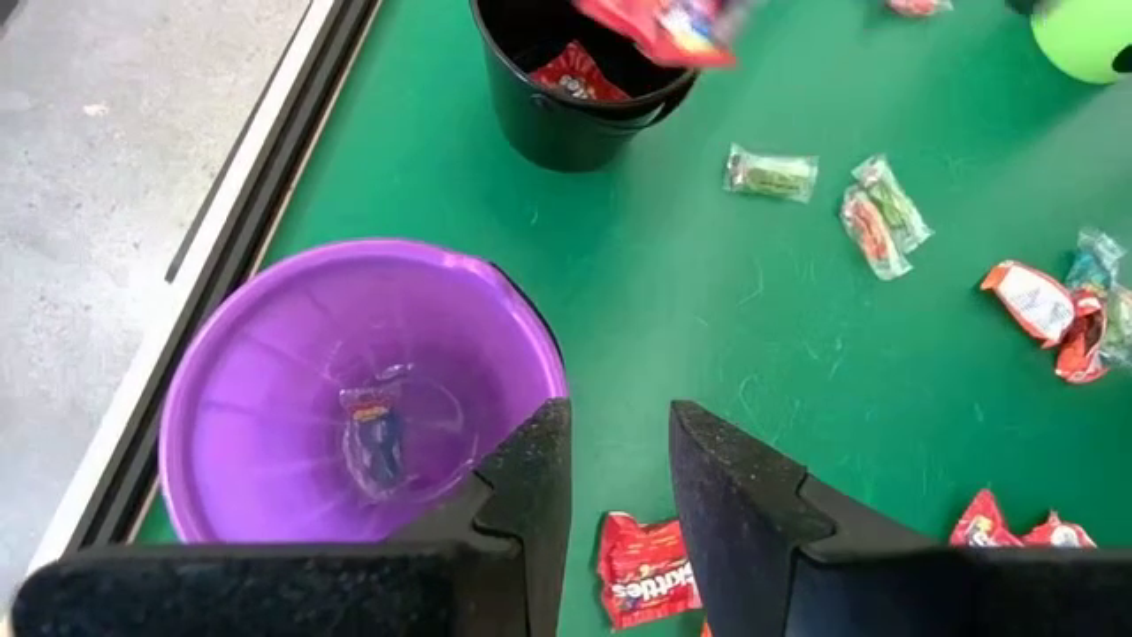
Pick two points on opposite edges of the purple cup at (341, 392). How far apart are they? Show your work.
Physical size ≈ 16.2 cm
Edge pixels: (176, 529), (491, 268)
Size in the image = sqrt((491 - 176)^2 + (529 - 268)^2) = 409 px
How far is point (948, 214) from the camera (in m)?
0.466
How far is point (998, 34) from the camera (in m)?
0.515
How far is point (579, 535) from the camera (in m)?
0.373
